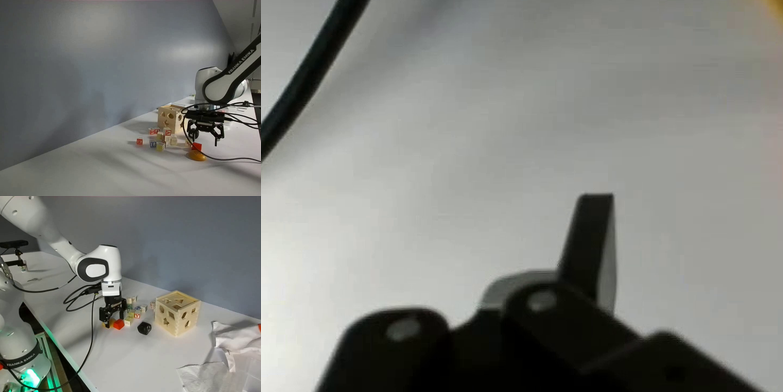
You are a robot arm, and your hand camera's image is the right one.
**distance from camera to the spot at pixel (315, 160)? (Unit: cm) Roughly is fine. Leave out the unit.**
23

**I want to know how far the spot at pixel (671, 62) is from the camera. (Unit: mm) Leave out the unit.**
190

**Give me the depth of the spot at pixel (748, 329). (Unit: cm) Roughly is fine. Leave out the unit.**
22

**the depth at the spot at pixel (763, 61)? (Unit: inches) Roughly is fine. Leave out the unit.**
7

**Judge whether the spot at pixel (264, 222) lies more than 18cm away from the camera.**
Yep.

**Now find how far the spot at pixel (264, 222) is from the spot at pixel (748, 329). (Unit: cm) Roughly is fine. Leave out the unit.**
14

